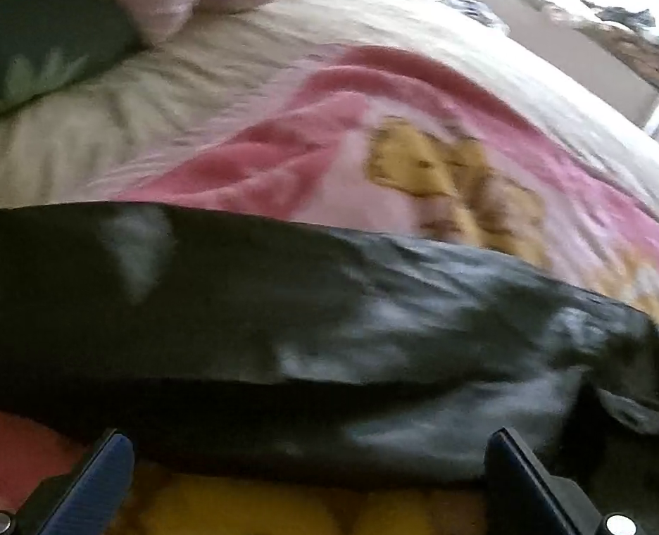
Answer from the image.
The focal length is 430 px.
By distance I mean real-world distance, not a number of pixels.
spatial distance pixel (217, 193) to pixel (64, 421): 0.182 metres
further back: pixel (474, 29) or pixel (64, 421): Pixel (474, 29)
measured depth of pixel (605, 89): 2.145 metres
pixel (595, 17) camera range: 1.953 metres
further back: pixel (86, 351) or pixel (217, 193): Pixel (217, 193)
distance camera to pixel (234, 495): 0.154 metres
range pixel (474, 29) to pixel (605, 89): 1.622 metres
